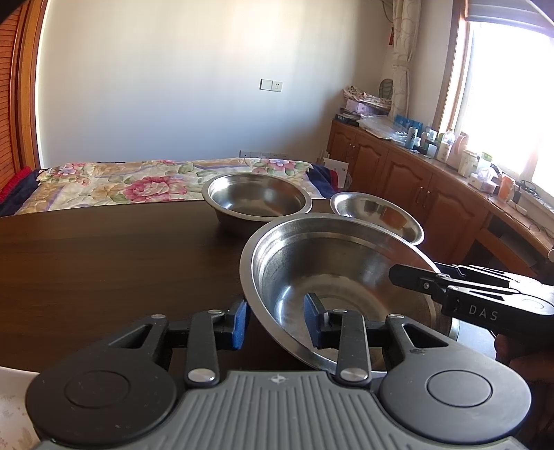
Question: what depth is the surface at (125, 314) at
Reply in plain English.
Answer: Roughly 17.5 centimeters from the viewpoint.

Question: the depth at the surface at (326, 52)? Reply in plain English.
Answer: Somewhere near 161.8 centimeters.

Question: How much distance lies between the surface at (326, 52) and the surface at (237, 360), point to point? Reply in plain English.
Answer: I'd say 217.5 centimeters.

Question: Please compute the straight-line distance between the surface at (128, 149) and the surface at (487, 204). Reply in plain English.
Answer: I get 224.1 centimeters.

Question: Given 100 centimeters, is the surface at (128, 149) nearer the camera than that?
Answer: no

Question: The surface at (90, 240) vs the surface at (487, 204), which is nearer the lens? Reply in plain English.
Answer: The surface at (90, 240).

